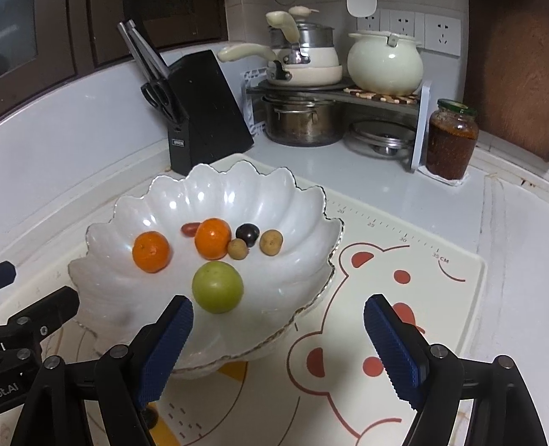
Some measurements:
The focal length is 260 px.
1. Give the depth of the white table at (380, 177) relative to the camera. (in mm) Roughly is fine. Answer in a sentence.
From the viewpoint of this photo, the white table at (380, 177) is 441 mm away.
2. how far the pot rack at (338, 92) from the bear-printed mat at (401, 274)
(in mm) Roughly is fine. Answer in a sentence.
In the real scene, the pot rack at (338, 92) and the bear-printed mat at (401, 274) are separated by 373 mm, point to point.
3. Can you tell how far the pot rack at (338, 92) is from the camera? (in mm) Roughly is fine. Answer in a sentence.
As far as I can tell, the pot rack at (338, 92) is 462 mm from the camera.
